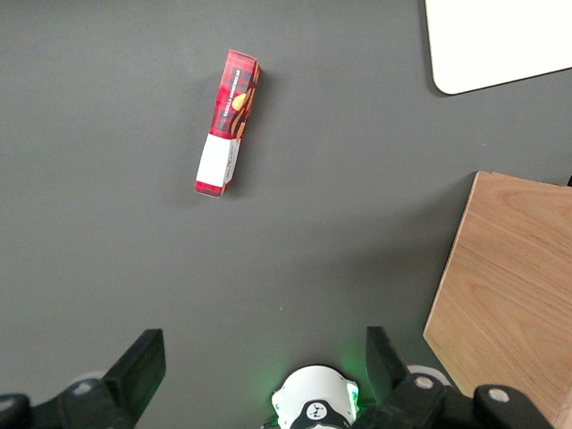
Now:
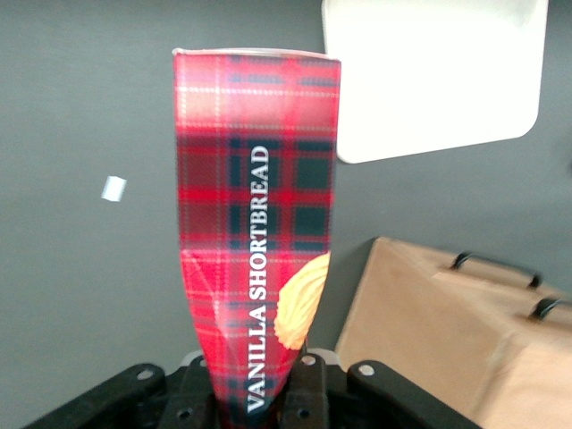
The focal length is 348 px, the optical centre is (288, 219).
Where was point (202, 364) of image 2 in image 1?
on the gripper
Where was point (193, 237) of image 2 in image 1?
moved
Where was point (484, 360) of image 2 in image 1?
out of view
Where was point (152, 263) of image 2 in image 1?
[263, 197]
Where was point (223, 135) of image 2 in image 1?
moved
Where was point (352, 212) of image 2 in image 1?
[451, 145]
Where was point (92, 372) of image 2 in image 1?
[210, 299]
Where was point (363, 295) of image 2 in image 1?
[464, 229]
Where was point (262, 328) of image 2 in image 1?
moved
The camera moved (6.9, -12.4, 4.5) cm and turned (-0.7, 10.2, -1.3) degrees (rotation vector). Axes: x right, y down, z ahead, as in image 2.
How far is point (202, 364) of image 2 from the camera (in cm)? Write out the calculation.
Same point in image 1: it moves with the camera, so can't triangulate
Estimated depth ≈ 11.5 cm
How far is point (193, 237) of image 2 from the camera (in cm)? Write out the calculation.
Same point in image 1: it moved, so can't triangulate
Estimated depth ≈ 9.8 cm
